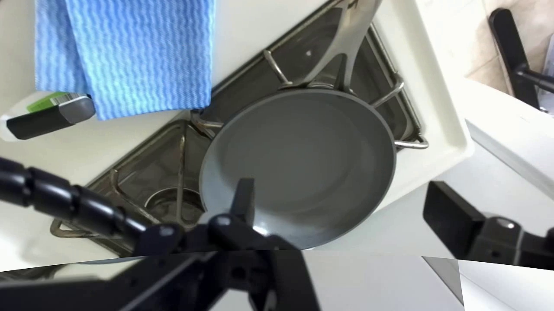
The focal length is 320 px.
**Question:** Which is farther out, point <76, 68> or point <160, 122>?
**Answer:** Point <160, 122>.

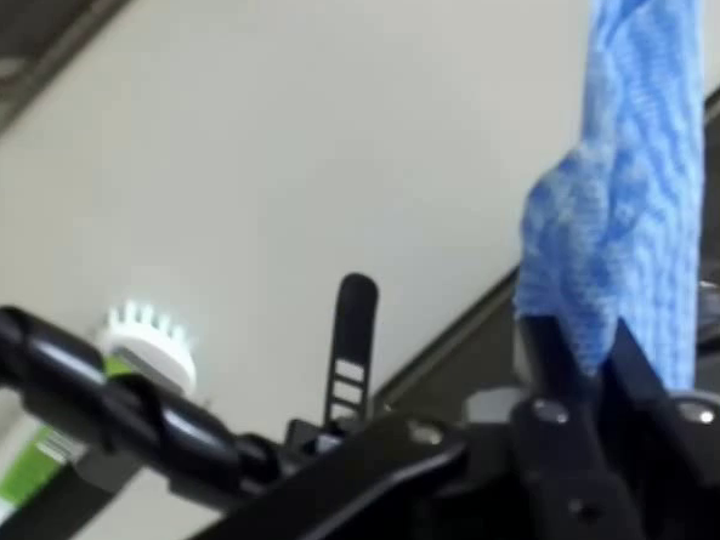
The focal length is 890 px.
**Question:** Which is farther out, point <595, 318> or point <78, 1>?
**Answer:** Point <78, 1>.

